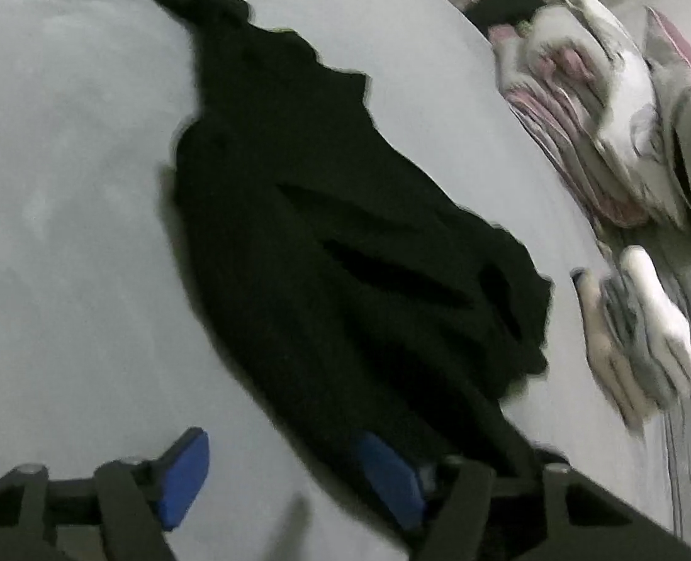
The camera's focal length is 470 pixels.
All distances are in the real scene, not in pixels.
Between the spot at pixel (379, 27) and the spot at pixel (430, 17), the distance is 391 millimeters.
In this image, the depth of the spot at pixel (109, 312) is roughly 153 millimeters.
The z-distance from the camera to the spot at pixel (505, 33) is 1615 millimeters.
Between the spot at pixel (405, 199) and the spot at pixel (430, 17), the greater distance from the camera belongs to the spot at pixel (430, 17).
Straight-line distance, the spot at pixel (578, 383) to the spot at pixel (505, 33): 1633 millimeters.
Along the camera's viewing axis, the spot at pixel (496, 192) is 549 millimeters out.
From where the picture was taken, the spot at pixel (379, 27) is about 560 millimeters away.
